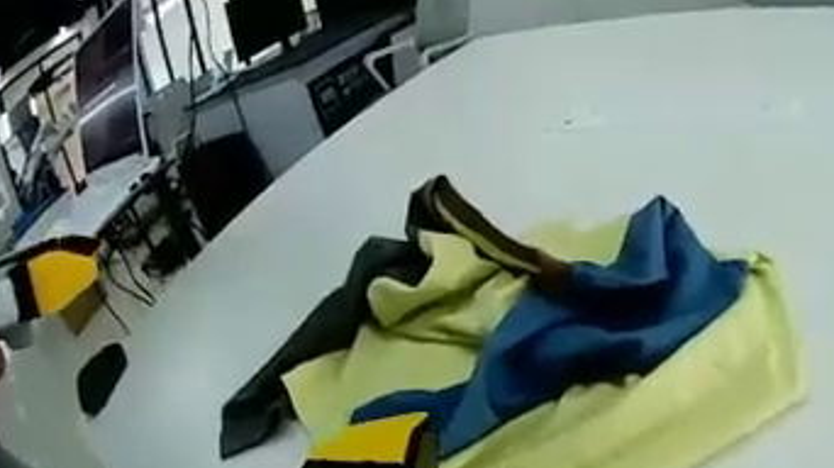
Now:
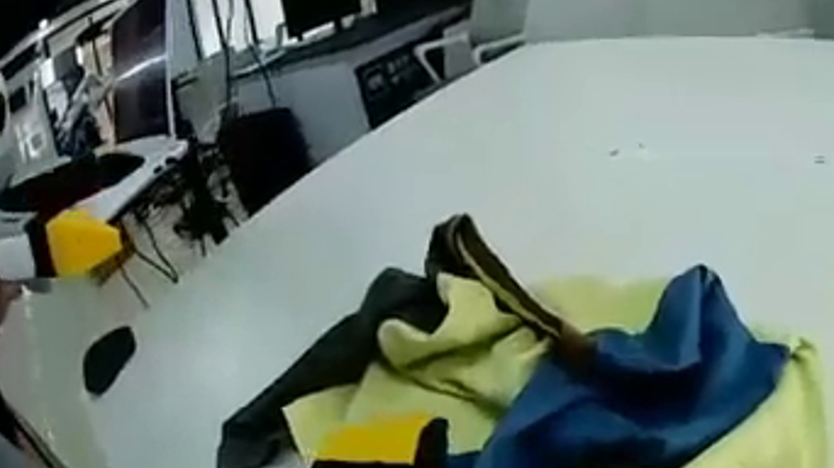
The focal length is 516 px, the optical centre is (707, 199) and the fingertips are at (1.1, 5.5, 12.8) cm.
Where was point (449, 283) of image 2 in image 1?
[431, 239]
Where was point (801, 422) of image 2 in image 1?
[765, 324]
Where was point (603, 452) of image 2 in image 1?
[585, 362]
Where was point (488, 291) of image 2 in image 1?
[468, 242]
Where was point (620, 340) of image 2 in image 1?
[593, 267]
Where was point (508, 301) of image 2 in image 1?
[487, 248]
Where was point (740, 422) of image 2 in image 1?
[708, 325]
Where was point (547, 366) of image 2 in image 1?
[527, 297]
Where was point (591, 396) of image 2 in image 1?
[570, 316]
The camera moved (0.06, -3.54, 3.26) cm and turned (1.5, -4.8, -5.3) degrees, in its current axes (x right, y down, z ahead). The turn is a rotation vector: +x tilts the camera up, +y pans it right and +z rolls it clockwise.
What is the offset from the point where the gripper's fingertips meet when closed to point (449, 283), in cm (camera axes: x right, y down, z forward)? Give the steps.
Same point in image 1: (431, 239)
Lens distortion: too large to triangulate
Depth ≈ 30.0 cm
Right of the camera ≈ -16.6 cm
Down from the camera ≈ 5.5 cm
From the fingertips = (right, down, depth) - fingertips = (-16.6, 5.5, 30.0) - (1.1, 5.5, 12.8) = (-17.7, 0.0, 17.2) cm
Between the fingers? no
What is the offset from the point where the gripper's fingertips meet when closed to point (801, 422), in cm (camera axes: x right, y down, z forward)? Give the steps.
Same point in image 1: (765, 324)
Lens distortion: too large to triangulate
Depth ≈ 25.0 cm
Right of the camera ≈ 4.9 cm
Down from the camera ≈ 11.7 cm
From the fingertips = (right, down, depth) - fingertips = (4.9, 11.7, 25.0) - (1.1, 5.5, 12.8) = (3.8, 6.2, 12.2) cm
Between the fingers? no
